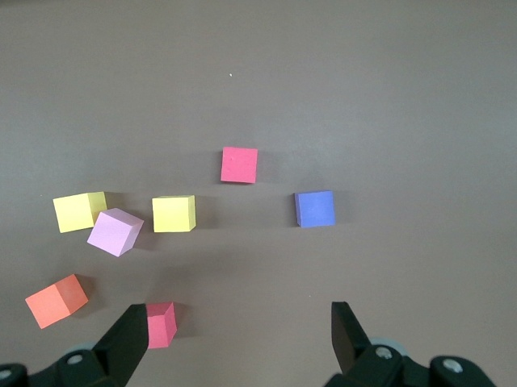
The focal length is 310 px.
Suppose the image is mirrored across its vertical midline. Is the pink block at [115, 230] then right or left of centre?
right
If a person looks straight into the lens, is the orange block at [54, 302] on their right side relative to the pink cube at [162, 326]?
yes
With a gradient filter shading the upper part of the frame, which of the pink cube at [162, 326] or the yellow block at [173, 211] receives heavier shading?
the yellow block
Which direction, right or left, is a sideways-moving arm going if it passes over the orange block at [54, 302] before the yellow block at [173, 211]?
right
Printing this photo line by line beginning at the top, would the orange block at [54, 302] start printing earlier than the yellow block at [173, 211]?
no
